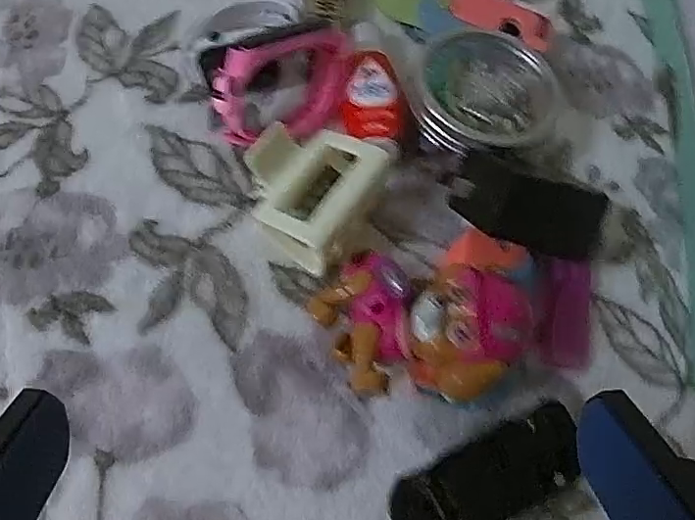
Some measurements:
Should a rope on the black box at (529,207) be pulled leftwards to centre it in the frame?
yes
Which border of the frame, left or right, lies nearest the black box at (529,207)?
right
